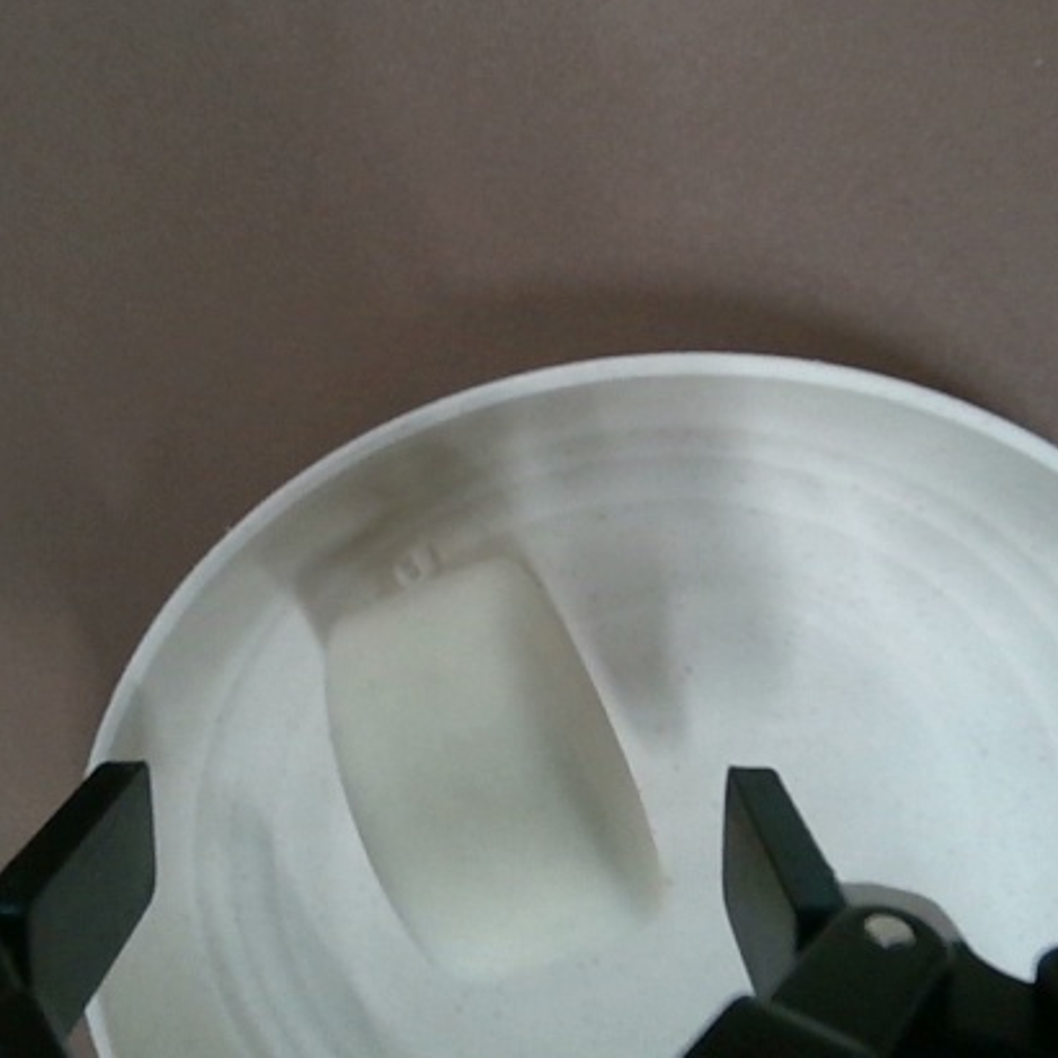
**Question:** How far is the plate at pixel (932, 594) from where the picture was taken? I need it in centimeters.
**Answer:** approximately 16.4 cm

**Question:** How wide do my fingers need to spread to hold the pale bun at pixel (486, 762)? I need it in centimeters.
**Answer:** approximately 4.3 cm

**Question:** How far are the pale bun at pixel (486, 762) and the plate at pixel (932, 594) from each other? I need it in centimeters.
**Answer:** approximately 7.8 cm

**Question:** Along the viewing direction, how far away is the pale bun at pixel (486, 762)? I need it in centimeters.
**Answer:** approximately 15.0 cm

